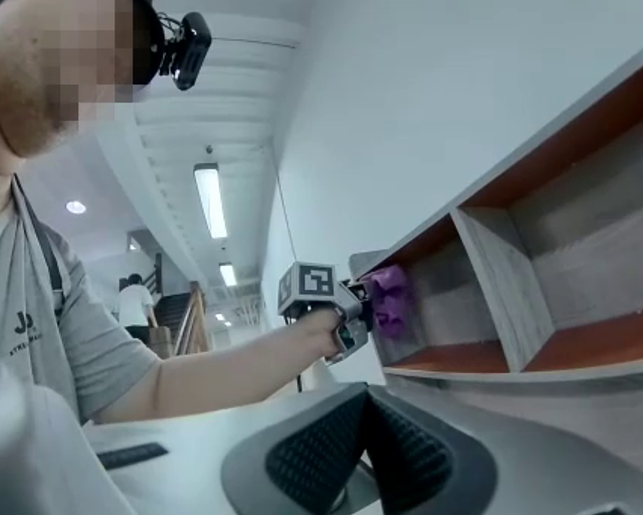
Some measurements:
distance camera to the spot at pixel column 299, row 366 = 12 in
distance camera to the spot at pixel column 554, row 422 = 8 in
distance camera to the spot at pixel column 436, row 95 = 15 in
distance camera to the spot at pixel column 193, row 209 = 103 in
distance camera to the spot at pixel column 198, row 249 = 139 in
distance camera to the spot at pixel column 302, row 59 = 44 in
